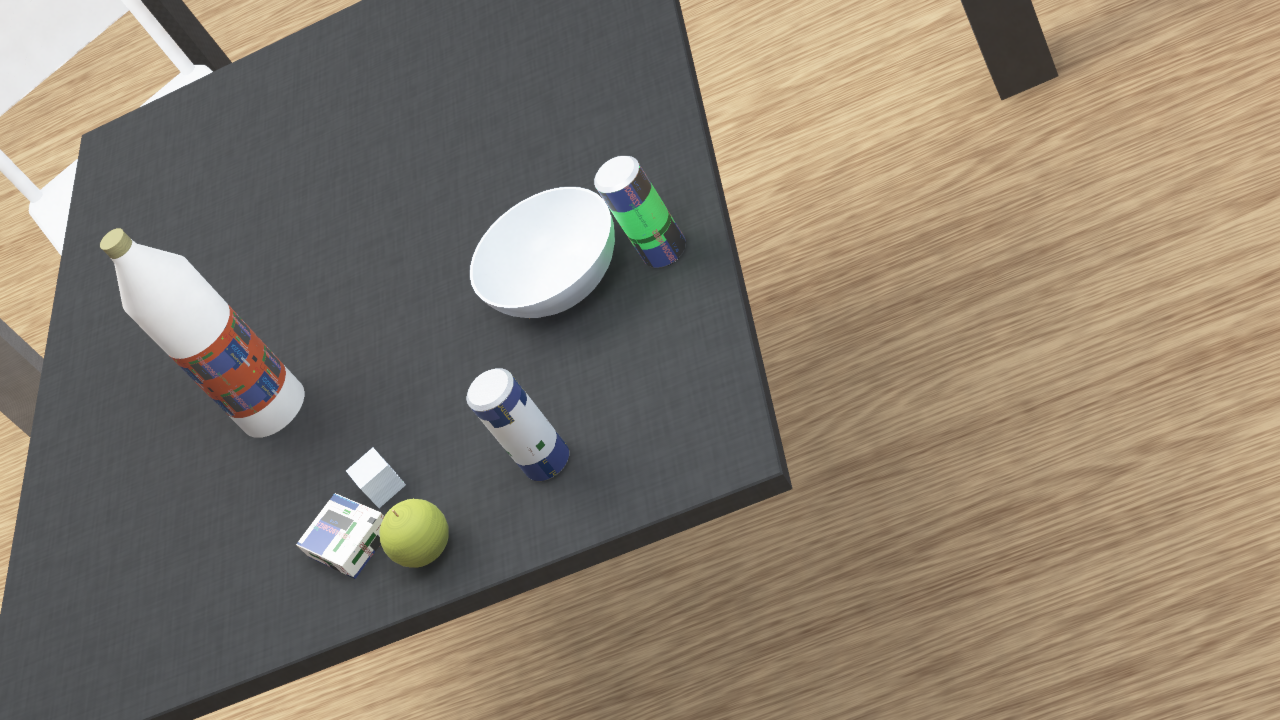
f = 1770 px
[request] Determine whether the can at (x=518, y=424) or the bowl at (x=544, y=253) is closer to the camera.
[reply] can
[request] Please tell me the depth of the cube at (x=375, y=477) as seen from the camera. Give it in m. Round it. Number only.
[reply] 1.9
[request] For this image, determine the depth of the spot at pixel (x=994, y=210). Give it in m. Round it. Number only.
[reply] 2.9
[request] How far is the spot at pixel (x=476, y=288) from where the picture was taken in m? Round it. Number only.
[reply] 2.0
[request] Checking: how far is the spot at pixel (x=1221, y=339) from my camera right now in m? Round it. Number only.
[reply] 2.6
